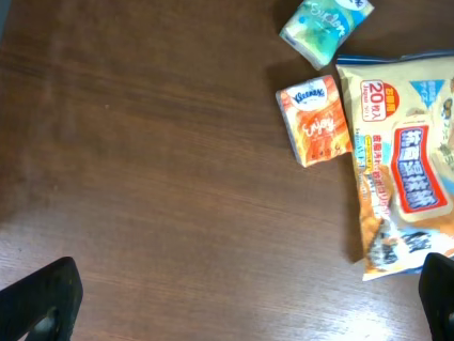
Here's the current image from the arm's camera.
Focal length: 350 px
If you number the objects in this photo along a horizontal line so that the orange pack seen at column 310, row 104 gets a larger number than the packet seen at column 407, row 93, do you start counting from the left or right?
right
To line the packet seen at column 407, row 93 up horizontally with the orange pack seen at column 310, row 104 in the image, which way should it not slide, right or left?
right
